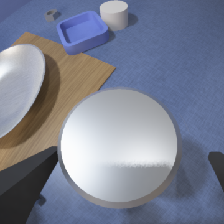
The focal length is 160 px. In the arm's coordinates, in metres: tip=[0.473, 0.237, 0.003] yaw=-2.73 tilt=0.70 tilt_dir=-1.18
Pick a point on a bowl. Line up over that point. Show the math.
Bowl: at (4, 92)
Where the gripper would land if lowered straight down: (133, 165)
Gap right in the image ≈ -0.229 m
Gap up in the image ≈ 0.096 m
Image right, in the arm's axes = (cos(yaw), sin(yaw)) = (cos(-2.73), sin(-2.73)) = (-0.916, -0.400)
Image up, in the arm's axes = (-sin(yaw), cos(yaw)) = (0.400, -0.916)
Move = gap right * image right + gap up * image up = -0.229 * (-0.916, -0.400) + 0.096 * (0.400, -0.916) = (0.248, 0.004) m
New position = tip + move = (0.473, 0.237) + (0.248, 0.004) = (0.721, 0.241) m
Distance to move = sqrt(0.248^2 + 0.004^2) = 0.248 m
Already lined up (within 0.02 m)? 0.248 >= 0.02, so no
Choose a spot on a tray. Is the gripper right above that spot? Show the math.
Tray: at (81, 30)
Where the gripper would land if lowered straight down: (133, 165)
Gap right in the image ≈ -0.110 m
Gap up in the image ≈ 0.236 m
Image right, in the arm's axes = (cos(yaw), sin(yaw)) = (cos(-2.73), sin(-2.73)) = (-0.916, -0.400)
Image up, in the arm's axes = (-sin(yaw), cos(yaw)) = (0.400, -0.916)
Move = gap right * image right + gap up * image up = -0.110 * (-0.916, -0.400) + 0.236 * (0.400, -0.916) = (0.195, -0.172) m
New position = tip + move = (0.473, 0.237) + (0.195, -0.172) = (0.668, 0.065) m
Distance to move = sqrt(0.195^2 + (-0.172)^2) = 0.260 m
Lined up (within 0.02 m)? 0.260 >= 0.02, so no
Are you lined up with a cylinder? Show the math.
Cylinder: at (114, 15)
Where the gripper would land if lowered straight down: (133, 165)
Gap right in the image ≈ -0.042 m
Gap up in the image ≈ 0.239 m
Image right, in the arm's axes = (cos(yaw), sin(yaw)) = (cos(-2.73), sin(-2.73)) = (-0.916, -0.400)
Image up, in the arm's axes = (-sin(yaw), cos(yaw)) = (0.400, -0.916)
Move = gap right * image right + gap up * image up = -0.042 * (-0.916, -0.400) + 0.239 * (0.400, -0.916) = (0.134, -0.202) m
New position = tip + move = (0.473, 0.237) + (0.134, -0.202) = (0.607, 0.035) m
Distance to move = sqrt(0.134^2 + (-0.202)^2) = 0.242 m
Lined up (within 0.02 m)? 0.242 >= 0.02, so no
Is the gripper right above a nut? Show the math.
Nut: at (52, 16)
Where the gripper would land if lowered straight down: (133, 165)
Gap right in the image ≈ -0.195 m
Gap up in the image ≈ 0.295 m
Image right, in the arm's axes = (cos(yaw), sin(yaw)) = (cos(-2.73), sin(-2.73)) = (-0.916, -0.400)
Image up, in the arm's axes = (-sin(yaw), cos(yaw)) = (0.400, -0.916)
Move = gap right * image right + gap up * image up = -0.195 * (-0.916, -0.400) + 0.295 * (0.400, -0.916) = (0.297, -0.192) m
New position = tip + move = (0.473, 0.237) + (0.297, -0.192) = (0.770, 0.045) m
Distance to move = sqrt(0.297^2 + (-0.192)^2) = 0.354 m
Lined up (within 0.02 m)? 0.354 >= 0.02, so no
